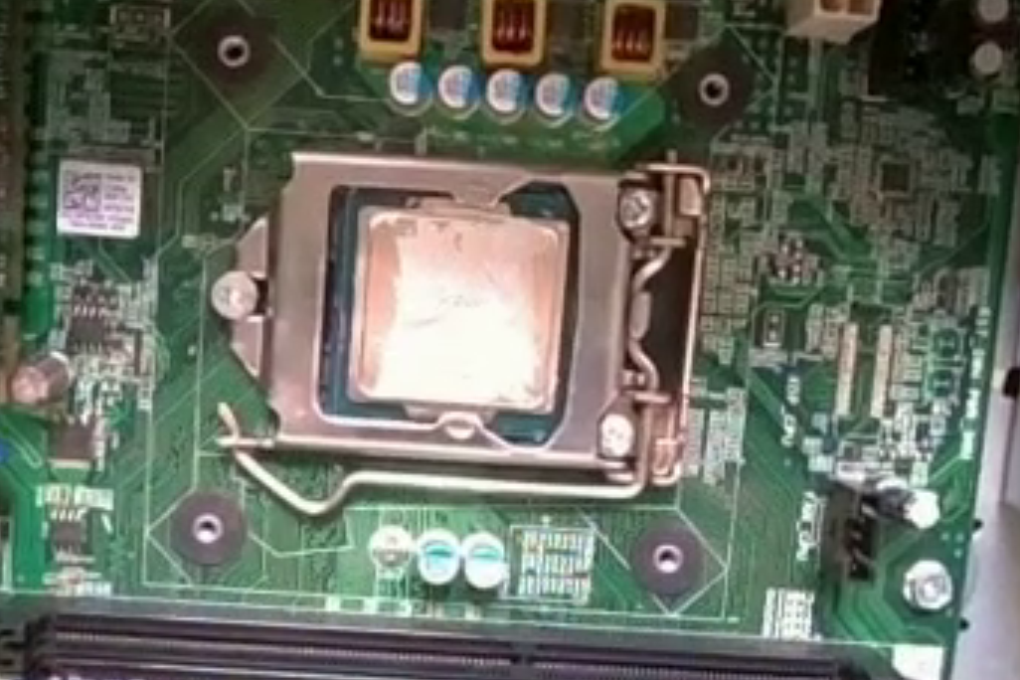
Question: Find the depth of the CPU socket at (490,320). Use a full sentence.
Answer: Along the camera's viewing axis, the CPU socket at (490,320) is 18.2 cm out.

Question: How broad is the CPU socket at (490,320)? Use a full sentence.
Answer: The CPU socket at (490,320) measures 5.1 cm across.

Question: How long does the CPU socket at (490,320) measure from end to end? Use a full sentence.
Answer: Based on the photo, the length of the CPU socket at (490,320) is estimated at 7.3 cm.

Question: What's the as-the-crow-flies distance from the CPU socket at (490,320) to the motherboard at (398,171)? Reply in plain English.
Answer: Straight-line distance, the CPU socket at (490,320) to the motherboard at (398,171): 2.7 cm.

